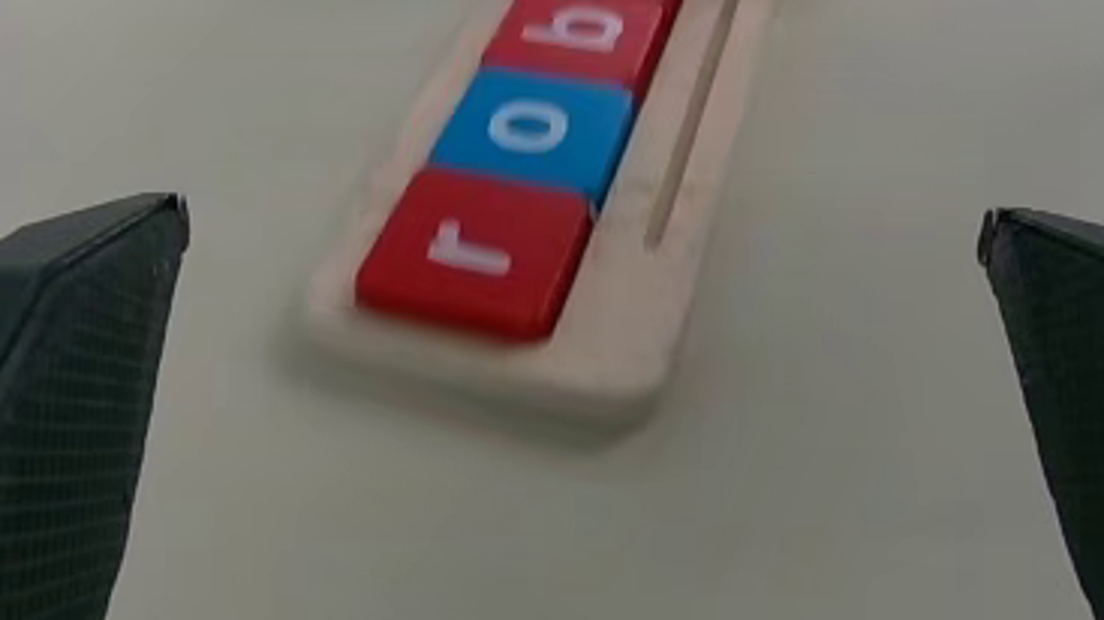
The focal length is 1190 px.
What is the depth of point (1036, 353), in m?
0.094
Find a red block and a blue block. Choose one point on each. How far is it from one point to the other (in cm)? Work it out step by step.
Red block: at (479, 254), depth ≈ 18.0 cm
Blue block: at (539, 130), depth ≈ 20.4 cm
Difference across the image ≈ 2.2 cm
Depth difference = 20.4 − 18.0 = 2.4 cm
Straight-line distance = √(difference across the image² + depth difference²) = √(2.2² + 2.4²) = 3.3 cm
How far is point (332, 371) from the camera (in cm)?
18.2
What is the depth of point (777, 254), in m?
0.199
